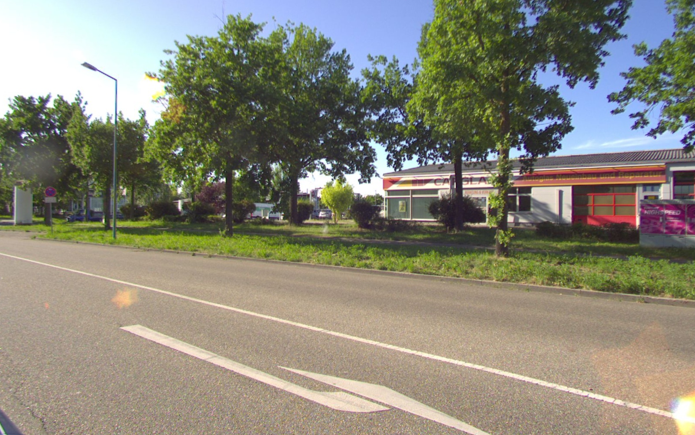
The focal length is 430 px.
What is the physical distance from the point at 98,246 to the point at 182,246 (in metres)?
6.22

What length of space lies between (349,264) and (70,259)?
9676 millimetres

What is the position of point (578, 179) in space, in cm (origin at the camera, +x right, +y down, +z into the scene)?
(1492, -241, 2837)

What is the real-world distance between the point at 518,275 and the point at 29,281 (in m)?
10.9

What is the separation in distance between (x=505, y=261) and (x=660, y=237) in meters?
7.96

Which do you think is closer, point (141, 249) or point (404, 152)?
point (141, 249)

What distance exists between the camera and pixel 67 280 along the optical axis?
31.9 feet

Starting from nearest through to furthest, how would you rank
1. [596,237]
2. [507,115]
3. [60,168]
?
[507,115] → [596,237] → [60,168]

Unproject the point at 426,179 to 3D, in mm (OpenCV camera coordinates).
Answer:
(6357, -2953, 34868)

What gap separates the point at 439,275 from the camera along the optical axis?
1084cm

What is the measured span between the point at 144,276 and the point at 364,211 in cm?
1656

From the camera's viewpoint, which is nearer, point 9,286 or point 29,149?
point 9,286

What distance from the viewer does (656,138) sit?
15.6m

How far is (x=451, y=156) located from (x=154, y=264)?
1222 centimetres

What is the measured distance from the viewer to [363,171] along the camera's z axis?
1028 inches

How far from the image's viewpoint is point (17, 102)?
33.1 metres

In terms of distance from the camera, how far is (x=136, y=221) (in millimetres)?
44055

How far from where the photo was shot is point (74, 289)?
8.41 m

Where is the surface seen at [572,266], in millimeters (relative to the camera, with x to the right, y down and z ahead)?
(5249, 1102, 10288)

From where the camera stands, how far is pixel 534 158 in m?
18.9

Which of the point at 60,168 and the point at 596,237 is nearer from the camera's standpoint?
the point at 596,237

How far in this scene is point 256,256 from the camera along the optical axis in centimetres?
1483

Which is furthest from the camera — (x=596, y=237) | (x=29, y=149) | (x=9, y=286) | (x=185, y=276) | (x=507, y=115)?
(x=29, y=149)
